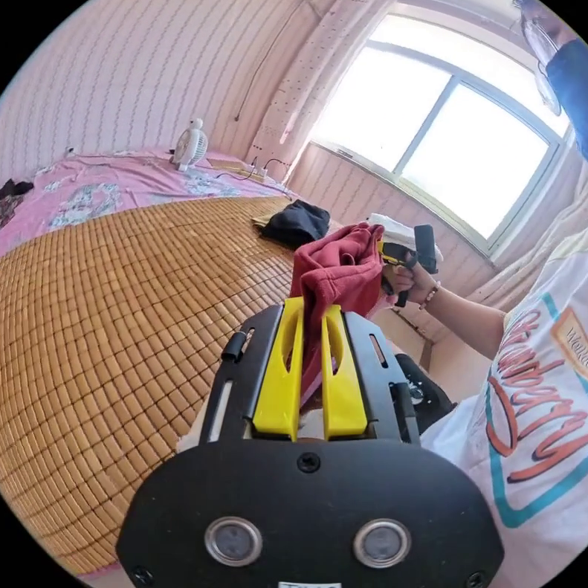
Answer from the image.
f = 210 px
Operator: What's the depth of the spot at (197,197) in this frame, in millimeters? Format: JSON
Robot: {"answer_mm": 789}
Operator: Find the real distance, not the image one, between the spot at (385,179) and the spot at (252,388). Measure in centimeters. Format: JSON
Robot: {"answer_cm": 163.8}
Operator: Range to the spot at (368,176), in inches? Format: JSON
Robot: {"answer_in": 54.1}
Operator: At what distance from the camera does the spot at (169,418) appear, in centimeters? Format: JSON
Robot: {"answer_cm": 26.0}
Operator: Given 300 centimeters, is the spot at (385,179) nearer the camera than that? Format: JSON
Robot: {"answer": true}
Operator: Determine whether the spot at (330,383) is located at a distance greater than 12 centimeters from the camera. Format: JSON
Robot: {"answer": false}
